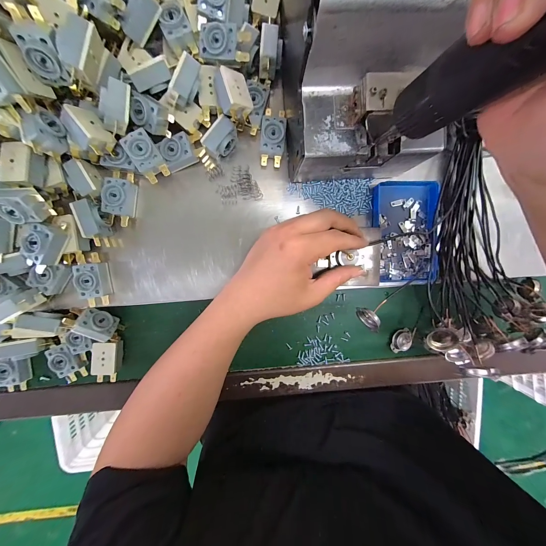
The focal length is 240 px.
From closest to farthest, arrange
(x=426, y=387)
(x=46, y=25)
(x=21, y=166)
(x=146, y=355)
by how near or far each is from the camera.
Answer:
(x=46, y=25), (x=21, y=166), (x=146, y=355), (x=426, y=387)

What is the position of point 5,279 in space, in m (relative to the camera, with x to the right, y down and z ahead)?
(-0.276, 0.007, 0.245)

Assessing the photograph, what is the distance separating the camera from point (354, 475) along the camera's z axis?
0.832 ft

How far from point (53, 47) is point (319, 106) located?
0.714 feet

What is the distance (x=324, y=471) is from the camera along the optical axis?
260 millimetres

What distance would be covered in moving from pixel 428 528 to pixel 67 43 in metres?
0.499

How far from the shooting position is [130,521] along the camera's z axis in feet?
0.668

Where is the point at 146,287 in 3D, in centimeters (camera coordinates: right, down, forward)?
(-14.3, 1.7, 26.9)

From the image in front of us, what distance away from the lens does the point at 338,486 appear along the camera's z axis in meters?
0.246

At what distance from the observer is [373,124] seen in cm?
19.0

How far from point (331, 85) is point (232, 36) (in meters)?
0.110

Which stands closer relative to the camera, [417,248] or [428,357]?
[417,248]

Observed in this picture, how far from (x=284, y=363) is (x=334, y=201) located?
21.4cm

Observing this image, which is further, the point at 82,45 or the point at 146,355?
the point at 146,355

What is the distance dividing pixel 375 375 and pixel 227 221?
27.8cm

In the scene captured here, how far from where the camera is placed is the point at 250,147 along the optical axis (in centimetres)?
27.0

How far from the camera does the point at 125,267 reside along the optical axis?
27.0 cm

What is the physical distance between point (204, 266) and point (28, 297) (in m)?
0.168

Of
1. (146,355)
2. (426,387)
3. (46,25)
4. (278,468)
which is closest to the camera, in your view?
(46,25)

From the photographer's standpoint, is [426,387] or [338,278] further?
[426,387]

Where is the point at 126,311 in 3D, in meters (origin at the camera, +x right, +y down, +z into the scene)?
(-0.183, 0.048, 0.298)

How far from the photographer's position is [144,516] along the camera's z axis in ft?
0.687

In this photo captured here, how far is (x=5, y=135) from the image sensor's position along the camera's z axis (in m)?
0.201
